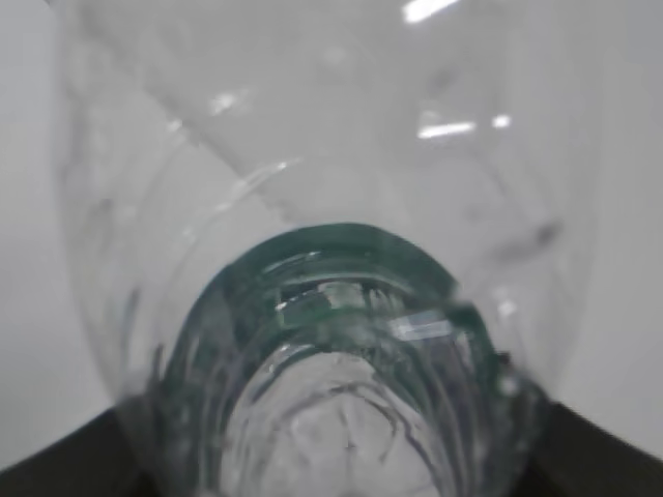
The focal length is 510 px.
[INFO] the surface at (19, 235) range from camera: 35.3 cm.
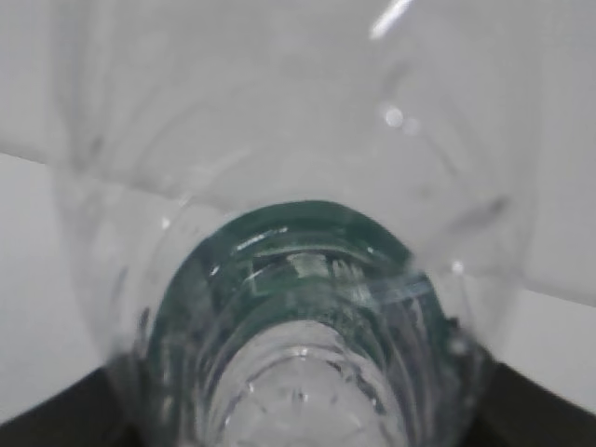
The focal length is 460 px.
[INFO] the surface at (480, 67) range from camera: 38.7 cm.
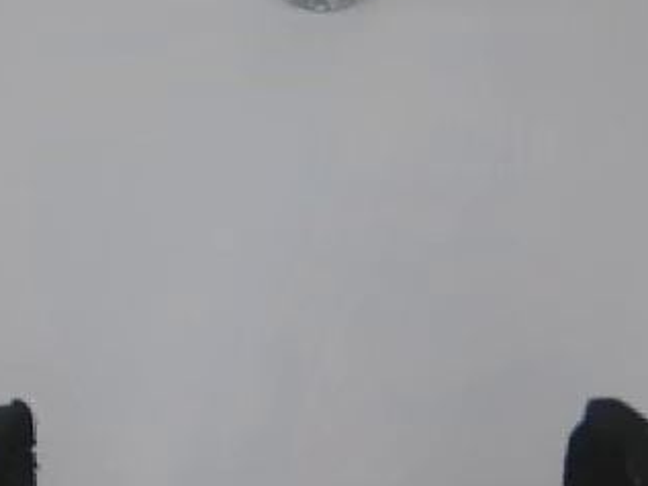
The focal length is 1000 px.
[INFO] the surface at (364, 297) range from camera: 38.2 cm.
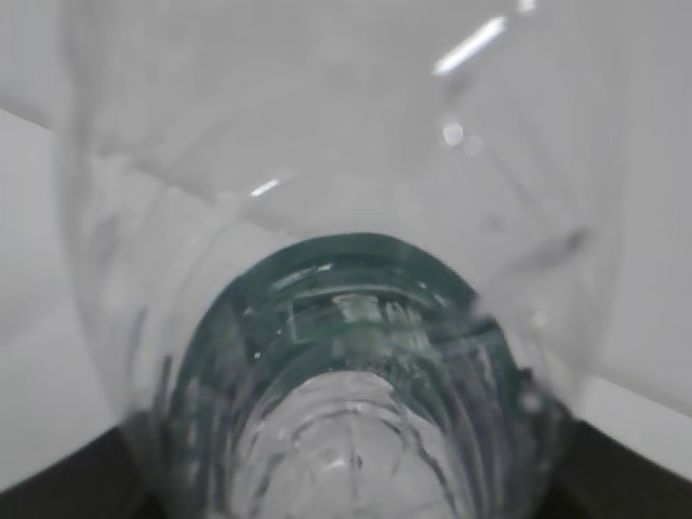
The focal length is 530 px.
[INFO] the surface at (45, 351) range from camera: 32.7 cm.
